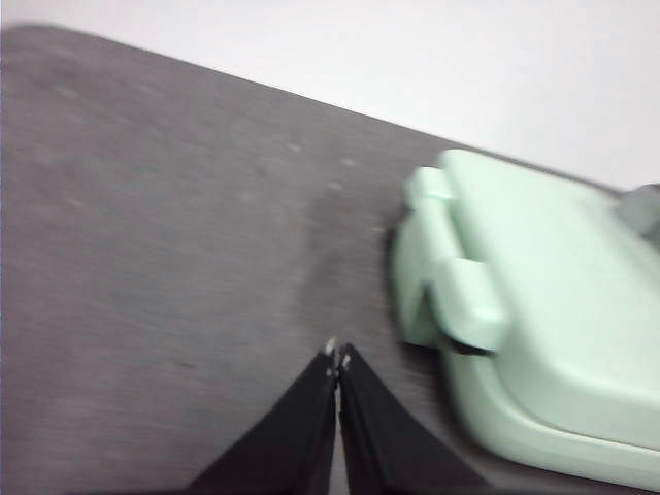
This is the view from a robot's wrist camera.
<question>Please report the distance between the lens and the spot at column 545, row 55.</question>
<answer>Roughly 26.1 inches.</answer>
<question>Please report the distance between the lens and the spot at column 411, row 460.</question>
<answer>Roughly 2.8 inches.</answer>
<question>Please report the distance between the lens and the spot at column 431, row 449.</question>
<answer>Roughly 2.9 inches.</answer>
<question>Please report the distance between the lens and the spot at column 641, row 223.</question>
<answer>Roughly 13.4 inches.</answer>
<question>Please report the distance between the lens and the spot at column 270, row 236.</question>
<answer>Roughly 14.4 inches.</answer>
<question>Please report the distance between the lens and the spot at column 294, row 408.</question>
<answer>Roughly 3.5 inches.</answer>
